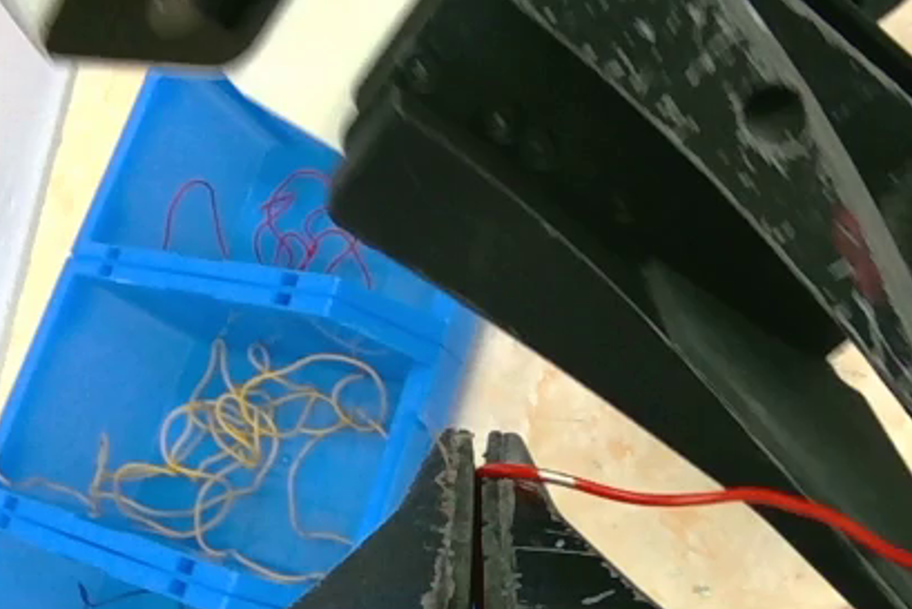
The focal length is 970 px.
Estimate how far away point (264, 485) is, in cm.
59.4
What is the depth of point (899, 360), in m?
0.117
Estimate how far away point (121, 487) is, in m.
0.600
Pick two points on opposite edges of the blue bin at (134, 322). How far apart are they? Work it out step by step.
Physical span ≈ 17.2 cm
Opposite edges: (150, 587), (287, 272)
Span in the image = √((287 − 150)² + (587 − 272)²) = 344 px
